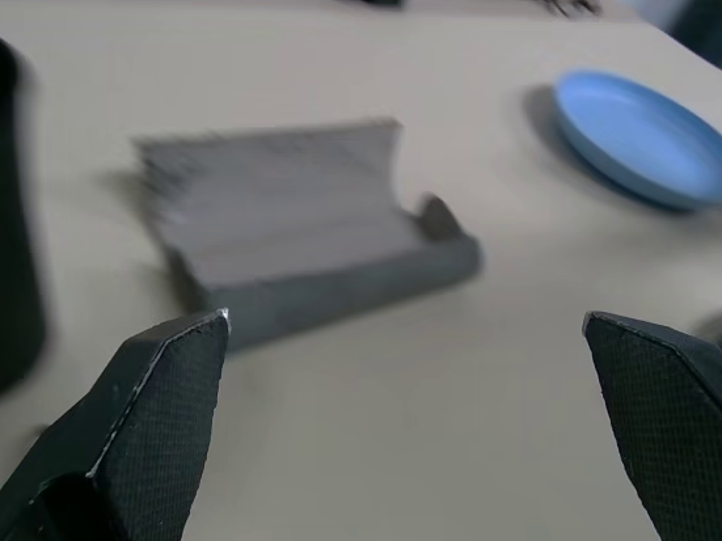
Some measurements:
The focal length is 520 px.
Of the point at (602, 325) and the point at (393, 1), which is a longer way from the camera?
point at (393, 1)

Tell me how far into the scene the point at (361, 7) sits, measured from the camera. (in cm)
50.7

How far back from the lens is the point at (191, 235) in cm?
24.6

